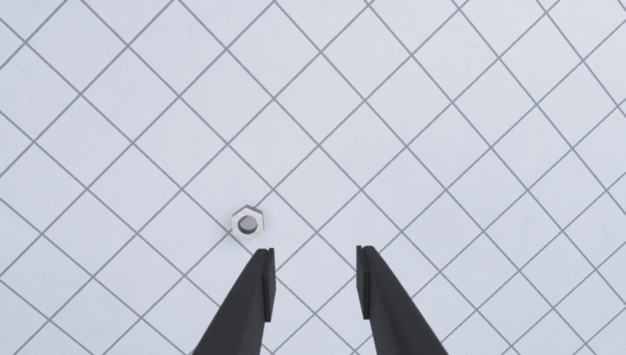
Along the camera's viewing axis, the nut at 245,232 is 0.270m out.
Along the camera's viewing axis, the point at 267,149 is 0.270m out.
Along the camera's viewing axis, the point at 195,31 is 0.255m out.
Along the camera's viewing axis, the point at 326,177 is 0.276m out.
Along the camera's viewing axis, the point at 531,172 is 0.288m out.
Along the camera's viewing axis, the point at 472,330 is 0.304m out.
